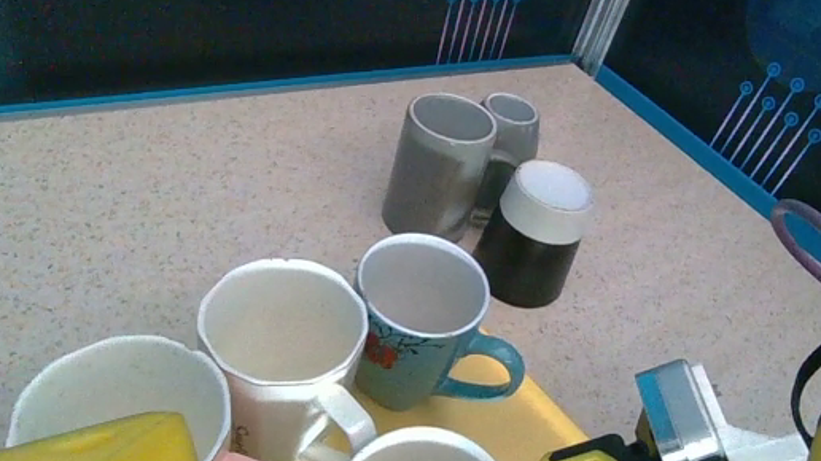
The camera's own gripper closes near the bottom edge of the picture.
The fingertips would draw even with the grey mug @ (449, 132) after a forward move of 43 cm.
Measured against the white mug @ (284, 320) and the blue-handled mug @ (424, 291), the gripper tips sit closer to the white mug.
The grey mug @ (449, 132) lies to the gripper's left.
